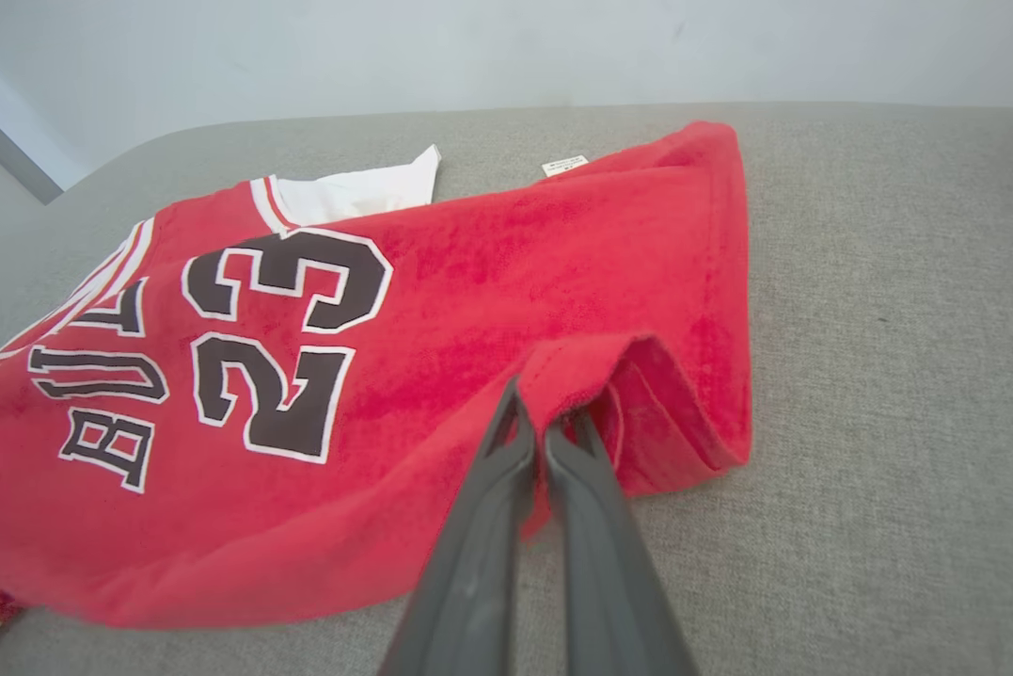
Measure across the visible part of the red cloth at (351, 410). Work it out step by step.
Real size ≈ 13.5 cm
Edge pixels: (327, 225), (377, 602)
Size in the image = sqrt((377 - 327)^2 + (602 - 225)^2) = 380 px
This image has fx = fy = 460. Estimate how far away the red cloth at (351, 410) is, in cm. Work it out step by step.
Distance = focal length * real size / size in the image = 460 * 13.5 / 380 = 16.3 cm
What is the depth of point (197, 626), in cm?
13.5
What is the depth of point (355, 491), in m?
0.146
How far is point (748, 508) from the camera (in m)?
0.130
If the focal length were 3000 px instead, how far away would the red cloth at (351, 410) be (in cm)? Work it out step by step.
Distance = focal length * real size / size in the image = 3000 * 13.5 / 380 = 106.6 cm
